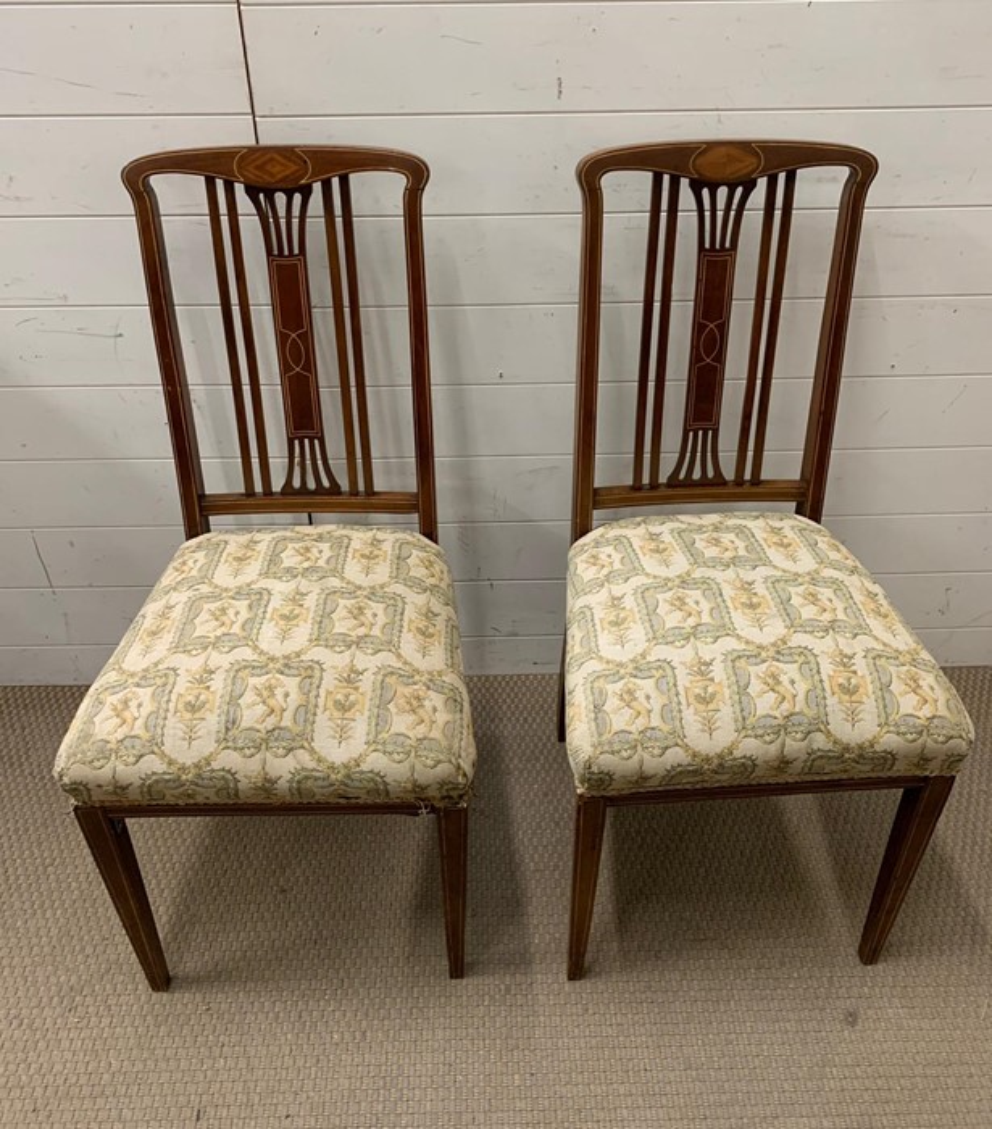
- Along the viewing direction, how far away is the seat cushion seen at (281, 678)? Answer in a sentence.
- The seat cushion seen at (281, 678) sits 1.56 m from the camera.
- i need the depth for the inlaid oval medallion seen at (726, 162)
Answer in a sentence.
- The distance between the lens and the inlaid oval medallion seen at (726, 162) is 1.65 m.
- Need to know the nearer one: the chair seen at (281, 597) or the point at (542, 681). Answer in a sentence.
- Out of the chair seen at (281, 597) and the point at (542, 681), closest to the camera is the chair seen at (281, 597).
- Tell me if the point at (713, 855) is nearer to the camera than 3 m.
- Yes
- how far between the chair seen at (281, 597) and the seat cushion seen at (281, 678)
Answer in a sentence.
- The real-world distance between the chair seen at (281, 597) and the seat cushion seen at (281, 678) is approximately 0.14 m.
- Find the distance between the inlaid oval medallion seen at (726, 162) and the point at (704, 947). Answer in a sentence.
- The distance separating the inlaid oval medallion seen at (726, 162) and the point at (704, 947) is roughly 1.00 m.
